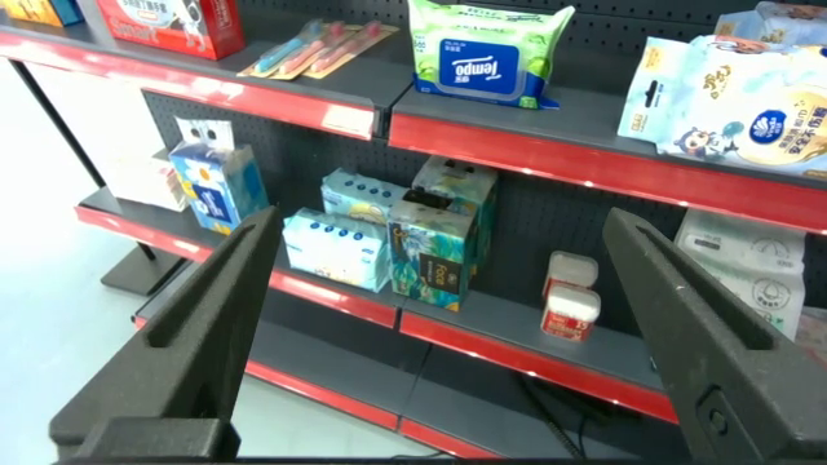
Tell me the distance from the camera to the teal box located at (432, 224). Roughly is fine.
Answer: I'd say 26 inches.
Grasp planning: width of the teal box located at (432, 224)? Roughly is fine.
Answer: Approximately 5 inches.
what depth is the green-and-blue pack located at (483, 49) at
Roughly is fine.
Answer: 19 inches from the camera.
